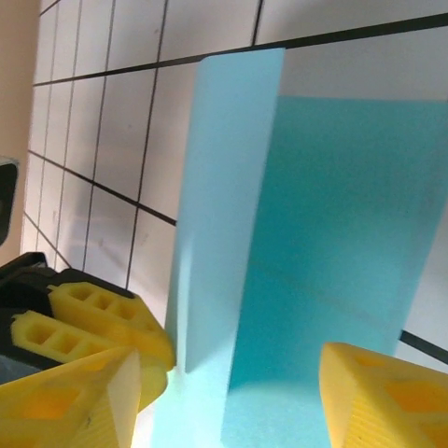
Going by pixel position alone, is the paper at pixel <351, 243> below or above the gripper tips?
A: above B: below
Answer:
A
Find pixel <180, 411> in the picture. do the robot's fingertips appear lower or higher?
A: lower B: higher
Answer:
B
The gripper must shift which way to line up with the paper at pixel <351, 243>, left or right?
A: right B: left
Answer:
A
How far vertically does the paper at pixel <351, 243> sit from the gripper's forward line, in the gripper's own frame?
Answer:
0.006 meters up
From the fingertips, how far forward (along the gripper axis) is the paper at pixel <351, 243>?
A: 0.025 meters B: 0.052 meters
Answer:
B
